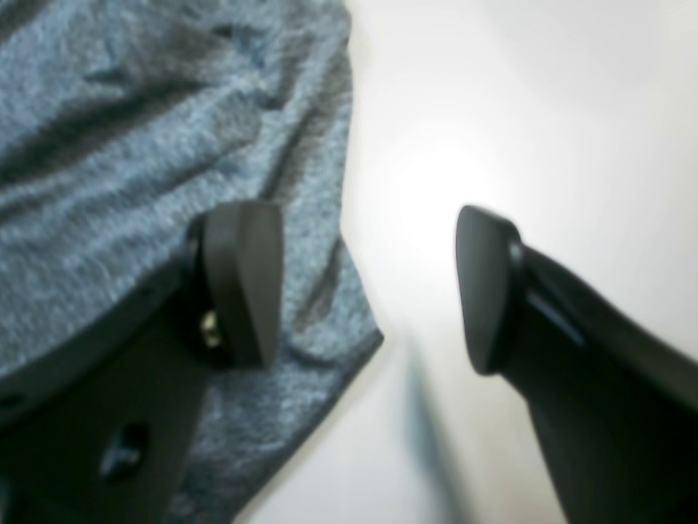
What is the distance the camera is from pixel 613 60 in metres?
0.19

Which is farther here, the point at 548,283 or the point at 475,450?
the point at 475,450

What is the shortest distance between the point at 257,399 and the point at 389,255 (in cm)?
7.9

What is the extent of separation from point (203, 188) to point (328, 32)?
0.330 feet

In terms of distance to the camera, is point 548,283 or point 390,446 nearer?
point 548,283

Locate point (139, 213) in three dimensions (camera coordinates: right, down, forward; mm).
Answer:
(-88, -20, 173)

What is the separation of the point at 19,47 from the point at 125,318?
224 millimetres

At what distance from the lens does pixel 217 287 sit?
8.1 cm

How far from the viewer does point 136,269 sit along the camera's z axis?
159 mm

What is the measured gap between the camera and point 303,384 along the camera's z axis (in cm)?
15.8

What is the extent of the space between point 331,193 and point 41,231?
12.6 centimetres

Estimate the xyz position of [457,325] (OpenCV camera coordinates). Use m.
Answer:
(0.045, 0.026, 0.164)

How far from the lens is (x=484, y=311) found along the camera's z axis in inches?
3.52

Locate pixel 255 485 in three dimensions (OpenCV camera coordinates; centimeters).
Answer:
(-3.5, 8.4, 15.0)

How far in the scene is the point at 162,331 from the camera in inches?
2.99

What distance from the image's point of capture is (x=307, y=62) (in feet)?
0.64

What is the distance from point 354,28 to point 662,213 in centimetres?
17.2

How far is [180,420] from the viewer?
0.08 metres

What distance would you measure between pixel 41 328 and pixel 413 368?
0.14 m

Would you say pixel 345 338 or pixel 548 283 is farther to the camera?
pixel 345 338

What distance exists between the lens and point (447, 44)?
199 mm
